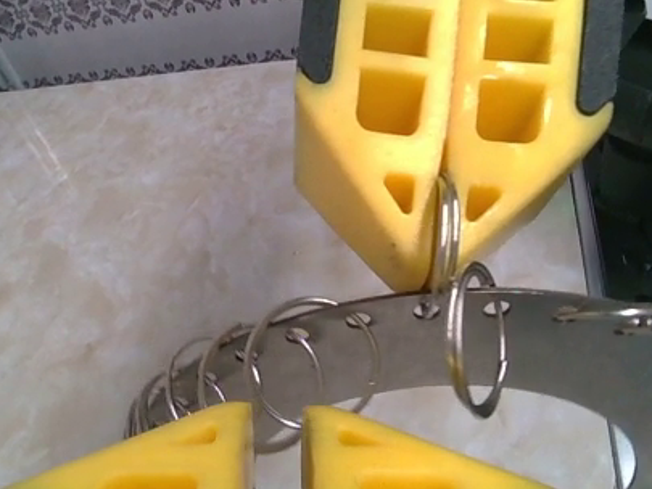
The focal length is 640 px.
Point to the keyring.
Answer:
(456, 351)

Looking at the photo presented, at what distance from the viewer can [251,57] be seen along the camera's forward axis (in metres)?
0.796

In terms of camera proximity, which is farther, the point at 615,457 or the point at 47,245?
the point at 47,245

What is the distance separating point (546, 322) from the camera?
10.6 cm

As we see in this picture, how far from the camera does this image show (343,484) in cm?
7.1

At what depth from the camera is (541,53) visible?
4.15 inches

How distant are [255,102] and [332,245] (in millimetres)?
235

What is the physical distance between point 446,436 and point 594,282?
0.148 m

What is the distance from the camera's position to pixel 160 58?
818 mm

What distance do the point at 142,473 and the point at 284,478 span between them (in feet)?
1.097

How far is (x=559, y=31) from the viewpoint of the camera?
10.2 cm

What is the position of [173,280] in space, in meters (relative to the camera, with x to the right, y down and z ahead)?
(-0.126, 0.030, 0.516)

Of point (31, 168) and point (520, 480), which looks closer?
point (520, 480)

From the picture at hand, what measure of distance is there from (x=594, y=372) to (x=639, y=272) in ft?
1.158

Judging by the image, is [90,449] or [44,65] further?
[44,65]

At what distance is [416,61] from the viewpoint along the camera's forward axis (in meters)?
0.101

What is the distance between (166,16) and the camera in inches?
30.31

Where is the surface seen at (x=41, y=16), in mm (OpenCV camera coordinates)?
(-380, -304, 797)
